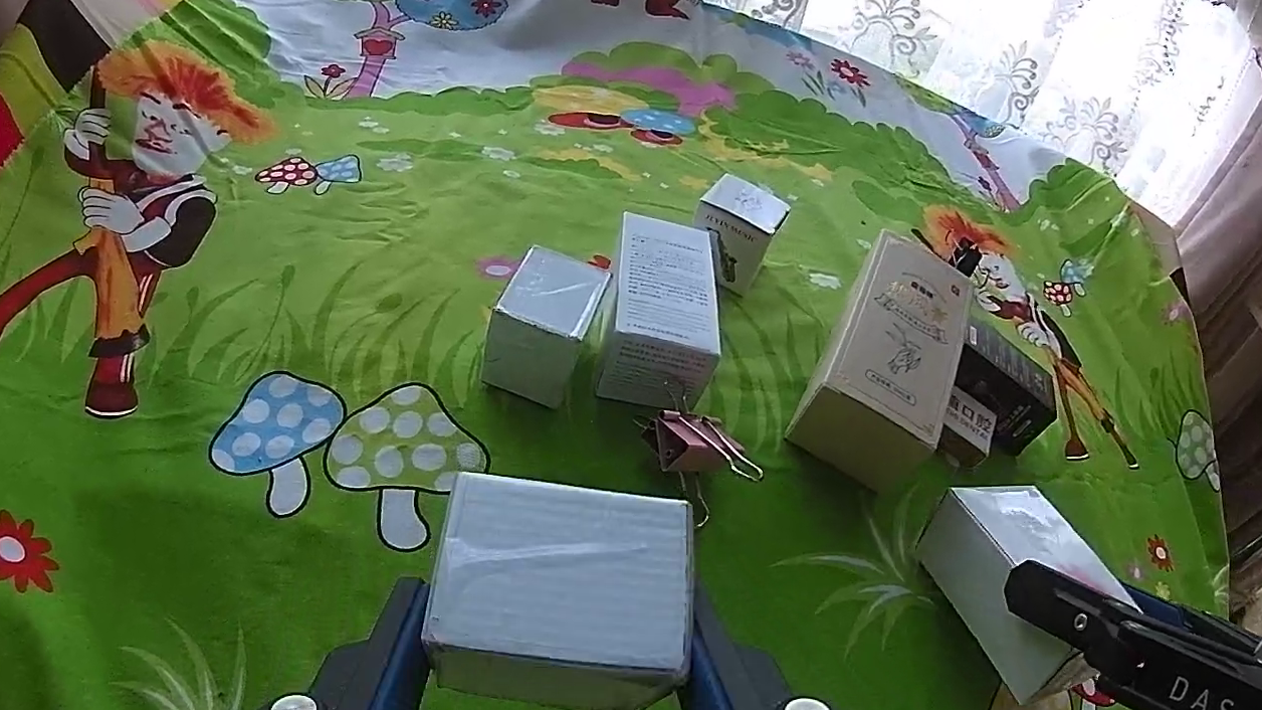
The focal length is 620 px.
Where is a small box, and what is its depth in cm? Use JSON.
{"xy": [560, 594], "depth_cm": 10.0}
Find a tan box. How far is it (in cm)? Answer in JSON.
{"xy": [872, 408], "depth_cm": 20.1}
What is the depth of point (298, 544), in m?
0.191
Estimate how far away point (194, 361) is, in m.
0.227
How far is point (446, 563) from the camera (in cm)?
10.2
